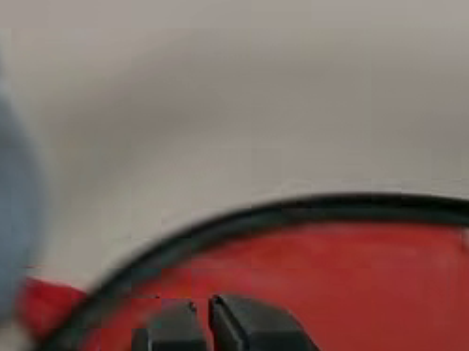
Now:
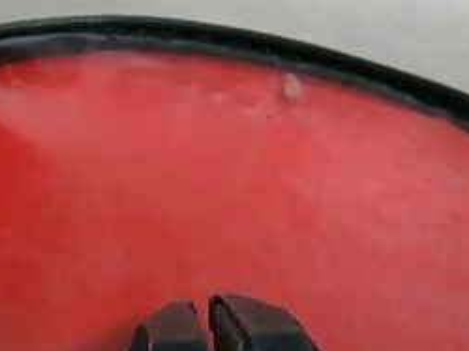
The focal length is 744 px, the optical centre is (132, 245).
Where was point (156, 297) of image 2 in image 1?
out of view
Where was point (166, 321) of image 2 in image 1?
on the gripper
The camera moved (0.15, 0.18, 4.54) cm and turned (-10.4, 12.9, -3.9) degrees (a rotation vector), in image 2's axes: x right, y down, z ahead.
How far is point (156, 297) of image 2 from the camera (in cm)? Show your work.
In image 1: out of view, so can't triangulate
Estimated depth: about 11.7 cm
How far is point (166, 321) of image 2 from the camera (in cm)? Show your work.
In image 1: it moves with the camera, so can't triangulate
Estimated depth: about 8.7 cm
